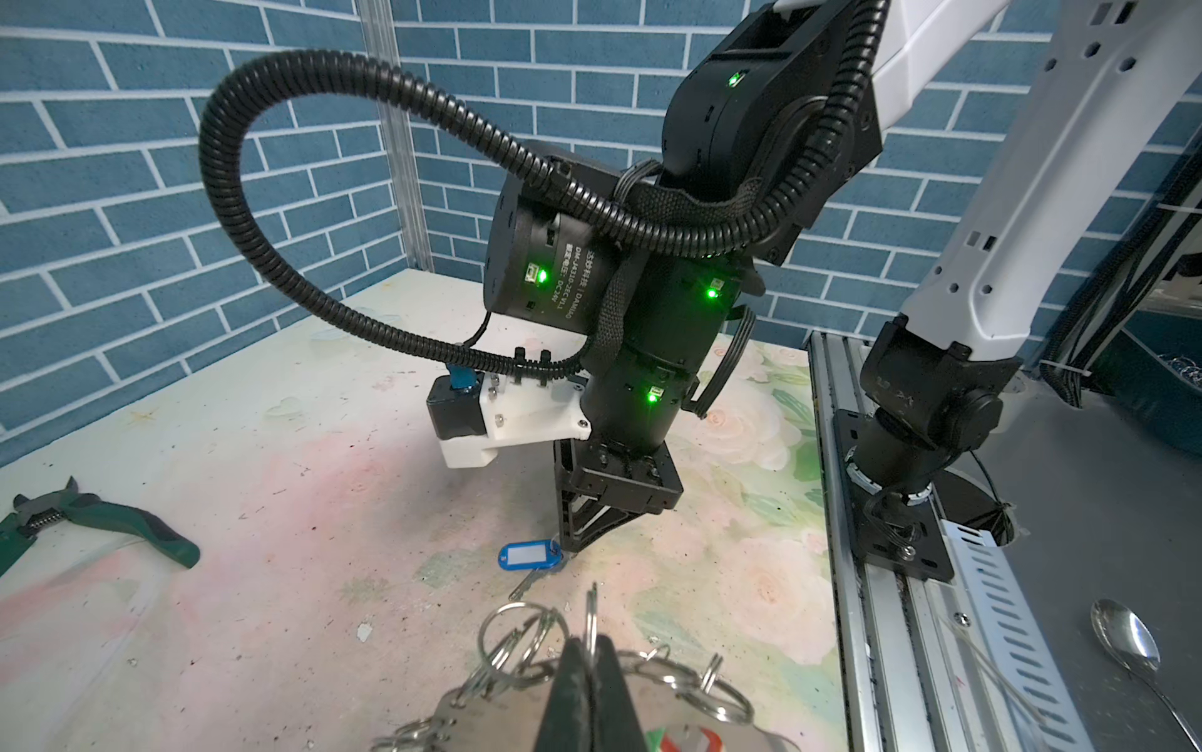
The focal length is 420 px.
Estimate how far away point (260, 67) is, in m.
0.120
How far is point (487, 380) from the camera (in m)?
0.245
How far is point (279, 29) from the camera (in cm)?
53.6
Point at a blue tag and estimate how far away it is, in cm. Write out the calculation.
Location: (536, 554)
Opposite edges: (498, 556), (562, 553)
Size in the image = sqrt((562 - 498)**2 + (556 - 553)**2) = 64 px
True size ~ 5.0 cm
Distance = focal length * true size / size in the image = 420 * 5.0 / 64 = 32.8 cm
